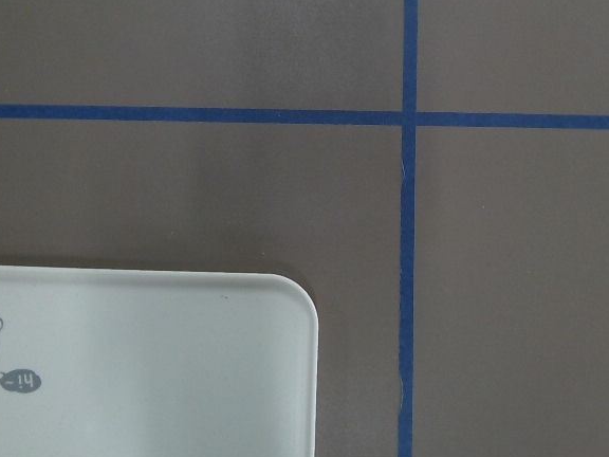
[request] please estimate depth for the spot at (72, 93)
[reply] 0.348 m
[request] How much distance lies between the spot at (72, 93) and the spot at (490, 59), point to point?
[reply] 0.300 m
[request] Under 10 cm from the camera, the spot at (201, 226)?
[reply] no
